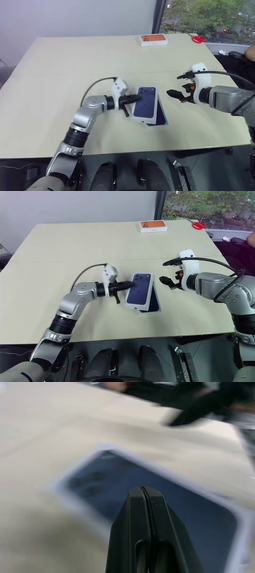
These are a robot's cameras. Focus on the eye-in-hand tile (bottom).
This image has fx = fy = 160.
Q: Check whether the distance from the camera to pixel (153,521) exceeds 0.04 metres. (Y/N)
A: Y.
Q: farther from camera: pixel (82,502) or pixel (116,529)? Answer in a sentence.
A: Pixel (82,502) is further away.
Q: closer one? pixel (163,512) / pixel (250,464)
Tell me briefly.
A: Pixel (163,512), by the look of it.
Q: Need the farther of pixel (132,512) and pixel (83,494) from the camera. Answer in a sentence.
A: That's pixel (83,494).
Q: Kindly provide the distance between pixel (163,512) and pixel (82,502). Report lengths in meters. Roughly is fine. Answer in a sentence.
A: My estimate is 0.12 metres.
